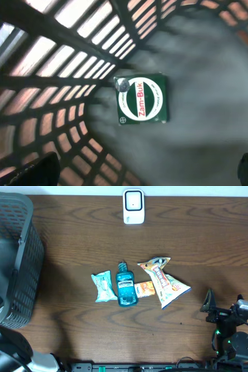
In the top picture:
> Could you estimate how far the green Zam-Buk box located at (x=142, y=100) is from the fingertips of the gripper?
14cm
